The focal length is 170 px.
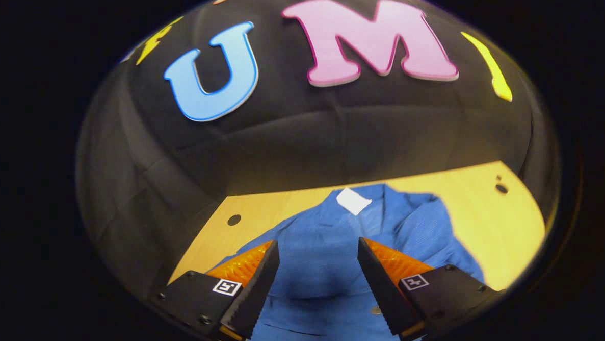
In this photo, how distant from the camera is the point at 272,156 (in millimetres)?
466

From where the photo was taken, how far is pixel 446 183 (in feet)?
1.102

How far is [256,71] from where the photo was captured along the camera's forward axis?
0.310 m

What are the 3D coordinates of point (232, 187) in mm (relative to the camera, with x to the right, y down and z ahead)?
(-279, 73, 594)

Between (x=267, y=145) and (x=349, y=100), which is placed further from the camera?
(x=267, y=145)

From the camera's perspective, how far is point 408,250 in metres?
0.216

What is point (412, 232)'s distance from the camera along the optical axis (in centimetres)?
24.8

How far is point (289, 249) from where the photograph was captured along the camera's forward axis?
0.286 m

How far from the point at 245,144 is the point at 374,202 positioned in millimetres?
400

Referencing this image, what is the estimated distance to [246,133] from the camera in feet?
1.410

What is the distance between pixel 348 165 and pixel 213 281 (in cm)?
42.3

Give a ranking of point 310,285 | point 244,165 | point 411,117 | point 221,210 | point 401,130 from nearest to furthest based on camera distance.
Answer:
point 310,285, point 411,117, point 401,130, point 244,165, point 221,210

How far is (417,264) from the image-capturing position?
73mm

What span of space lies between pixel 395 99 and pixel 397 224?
12.40 inches

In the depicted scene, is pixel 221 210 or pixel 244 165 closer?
pixel 244 165

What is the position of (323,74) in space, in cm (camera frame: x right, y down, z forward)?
(4.3, -23.8, 29.4)

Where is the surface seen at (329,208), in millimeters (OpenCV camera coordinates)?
(70, 112, 406)

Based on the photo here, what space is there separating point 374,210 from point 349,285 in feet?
0.702

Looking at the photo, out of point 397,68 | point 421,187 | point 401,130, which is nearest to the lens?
point 397,68

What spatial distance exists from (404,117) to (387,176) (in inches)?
8.08

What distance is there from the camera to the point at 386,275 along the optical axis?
7.1cm

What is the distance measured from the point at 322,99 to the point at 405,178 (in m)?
0.349

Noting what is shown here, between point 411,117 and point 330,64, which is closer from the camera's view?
point 330,64
